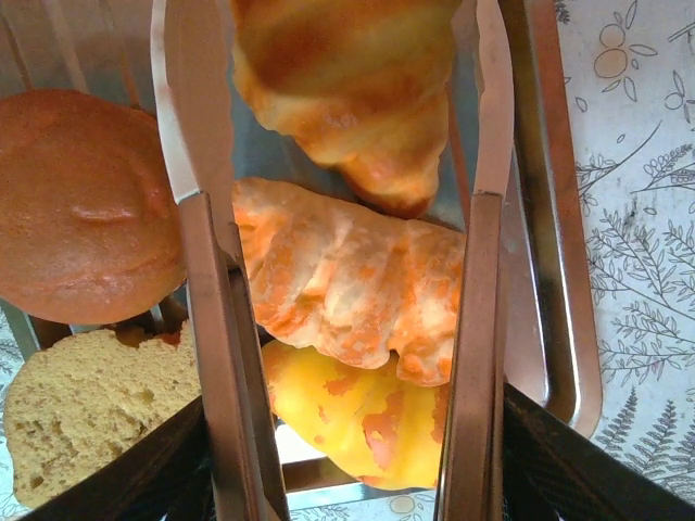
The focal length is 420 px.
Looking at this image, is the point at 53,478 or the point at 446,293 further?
the point at 53,478

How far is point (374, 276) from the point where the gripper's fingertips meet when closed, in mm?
56

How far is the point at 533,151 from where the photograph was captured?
0.560 ft

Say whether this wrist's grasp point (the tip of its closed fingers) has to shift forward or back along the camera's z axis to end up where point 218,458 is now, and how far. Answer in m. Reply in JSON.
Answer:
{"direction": "back", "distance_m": 0.021}

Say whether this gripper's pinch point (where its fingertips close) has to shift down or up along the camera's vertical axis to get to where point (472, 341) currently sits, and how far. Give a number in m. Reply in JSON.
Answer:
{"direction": "up", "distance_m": 0.018}

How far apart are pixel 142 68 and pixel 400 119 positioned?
0.384 feet

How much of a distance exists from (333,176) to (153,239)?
77 millimetres

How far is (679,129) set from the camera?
0.171 metres

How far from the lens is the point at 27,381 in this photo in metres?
0.177

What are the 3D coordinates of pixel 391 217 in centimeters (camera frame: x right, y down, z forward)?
(1.6, -1.8, 16.0)

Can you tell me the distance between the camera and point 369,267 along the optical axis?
0.471 feet

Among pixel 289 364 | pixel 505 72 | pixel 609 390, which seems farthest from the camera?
pixel 609 390

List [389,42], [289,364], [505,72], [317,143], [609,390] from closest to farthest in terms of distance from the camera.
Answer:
1. [505,72]
2. [389,42]
3. [317,143]
4. [289,364]
5. [609,390]

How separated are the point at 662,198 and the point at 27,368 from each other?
0.910 feet

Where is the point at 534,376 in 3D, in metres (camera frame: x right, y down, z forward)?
(0.087, 0.052, 0.197)

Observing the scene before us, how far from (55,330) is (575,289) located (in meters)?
0.239

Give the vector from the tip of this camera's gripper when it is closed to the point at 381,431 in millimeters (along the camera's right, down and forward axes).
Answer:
(11, 33, 68)

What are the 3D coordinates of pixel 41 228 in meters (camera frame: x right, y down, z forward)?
(-0.105, -0.012, 0.143)

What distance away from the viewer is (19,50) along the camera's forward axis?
17.9cm

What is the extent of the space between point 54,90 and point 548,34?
0.184m

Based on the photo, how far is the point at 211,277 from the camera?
84 mm

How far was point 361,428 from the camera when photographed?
16.6cm

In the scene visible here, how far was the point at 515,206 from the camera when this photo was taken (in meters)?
0.181

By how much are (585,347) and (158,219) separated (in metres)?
0.183

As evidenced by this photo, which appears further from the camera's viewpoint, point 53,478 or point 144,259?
point 53,478

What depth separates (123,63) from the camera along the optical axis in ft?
0.586
